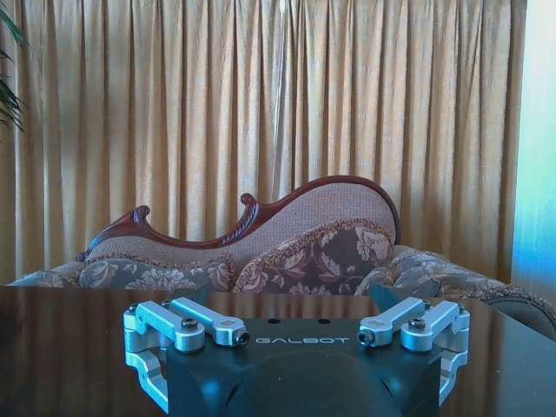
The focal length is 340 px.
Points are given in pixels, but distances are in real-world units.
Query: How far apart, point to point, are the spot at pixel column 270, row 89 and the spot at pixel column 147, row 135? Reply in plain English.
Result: The 3D distance between the spot at pixel column 270, row 89 and the spot at pixel column 147, row 135 comes to 0.90m.
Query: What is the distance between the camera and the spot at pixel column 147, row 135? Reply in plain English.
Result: From where the picture was taken, the spot at pixel column 147, row 135 is about 2.32m away.
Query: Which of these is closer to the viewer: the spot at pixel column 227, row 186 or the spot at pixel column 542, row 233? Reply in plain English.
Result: In the comparison between the spot at pixel column 227, row 186 and the spot at pixel column 542, row 233, the closer to the camera is the spot at pixel column 542, row 233.
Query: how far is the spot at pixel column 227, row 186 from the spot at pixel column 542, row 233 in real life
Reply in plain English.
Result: From the spot at pixel column 542, row 233 to the spot at pixel column 227, row 186 it is 1.83m.
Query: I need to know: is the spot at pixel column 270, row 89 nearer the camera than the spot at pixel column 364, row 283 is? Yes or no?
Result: No.
